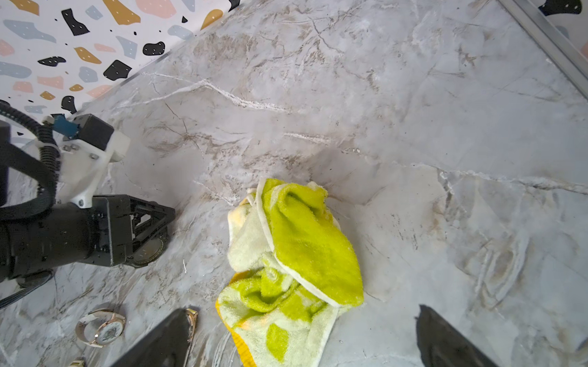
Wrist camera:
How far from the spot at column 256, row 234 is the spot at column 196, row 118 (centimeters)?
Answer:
25.4 cm
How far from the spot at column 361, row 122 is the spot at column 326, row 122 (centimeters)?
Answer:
4.5 cm
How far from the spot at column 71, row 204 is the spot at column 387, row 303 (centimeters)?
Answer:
32.4 cm
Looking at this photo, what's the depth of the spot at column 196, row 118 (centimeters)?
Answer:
40.4 cm
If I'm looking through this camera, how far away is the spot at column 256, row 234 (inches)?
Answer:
9.6 in
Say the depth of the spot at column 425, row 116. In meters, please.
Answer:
0.266 m
